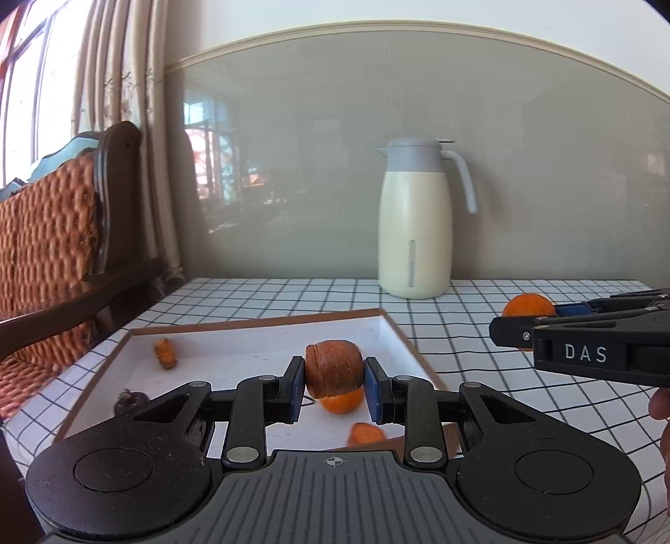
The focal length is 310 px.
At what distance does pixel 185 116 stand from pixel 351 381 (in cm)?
74.8

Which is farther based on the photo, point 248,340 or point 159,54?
point 159,54

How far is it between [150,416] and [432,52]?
0.722 metres

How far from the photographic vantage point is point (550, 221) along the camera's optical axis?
568 mm

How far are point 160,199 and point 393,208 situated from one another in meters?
0.527

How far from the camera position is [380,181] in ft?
1.986

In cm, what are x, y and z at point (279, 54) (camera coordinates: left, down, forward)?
(12.0, -51.2, 53.5)

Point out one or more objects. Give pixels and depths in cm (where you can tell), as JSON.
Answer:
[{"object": "white tray", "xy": [260, 331], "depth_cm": 36.8}, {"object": "brown wrinkled fruit", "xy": [334, 368], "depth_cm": 13.5}, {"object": "small brownish-orange fruit", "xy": [166, 352], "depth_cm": 32.8}, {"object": "cream thermos jug", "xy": [415, 222], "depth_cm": 48.3}, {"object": "woven orange cushion", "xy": [46, 234]}, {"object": "dark fruit", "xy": [132, 400]}]

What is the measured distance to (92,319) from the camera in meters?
0.517

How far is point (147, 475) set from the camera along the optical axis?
4.7 cm

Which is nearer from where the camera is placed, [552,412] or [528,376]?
[552,412]

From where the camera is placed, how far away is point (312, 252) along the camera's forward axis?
0.673 meters

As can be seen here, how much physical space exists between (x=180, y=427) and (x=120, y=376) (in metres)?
0.313

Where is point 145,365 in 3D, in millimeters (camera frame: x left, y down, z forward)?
(240, 97, 338)

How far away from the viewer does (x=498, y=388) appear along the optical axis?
28.8cm

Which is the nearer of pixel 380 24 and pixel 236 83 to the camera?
pixel 380 24

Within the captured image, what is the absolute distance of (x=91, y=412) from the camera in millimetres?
218

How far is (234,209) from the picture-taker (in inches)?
26.26
